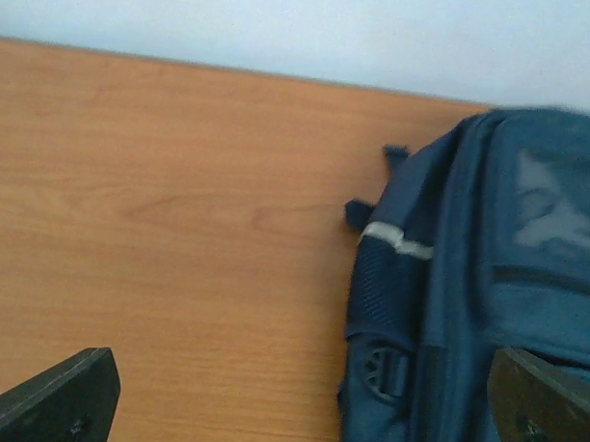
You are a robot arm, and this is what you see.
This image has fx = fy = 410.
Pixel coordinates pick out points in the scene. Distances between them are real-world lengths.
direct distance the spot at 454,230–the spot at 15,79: 45.4 cm
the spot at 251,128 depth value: 42.3 cm
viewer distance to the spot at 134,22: 44.8 cm
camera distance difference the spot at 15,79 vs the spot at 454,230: 15.1 cm
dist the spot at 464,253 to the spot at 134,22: 41.7 cm
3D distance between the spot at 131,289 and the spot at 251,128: 20.3 cm
